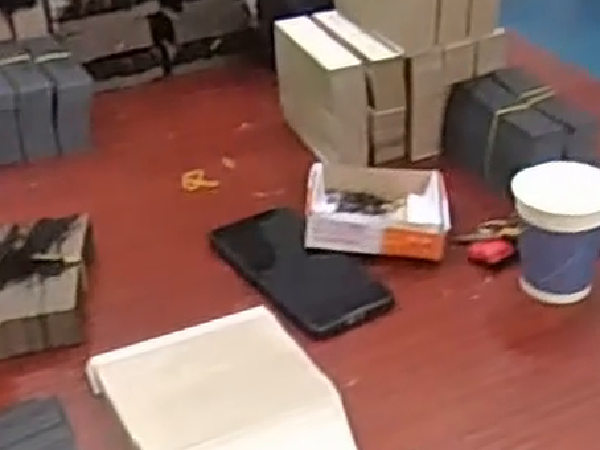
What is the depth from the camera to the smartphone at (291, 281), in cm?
79.8
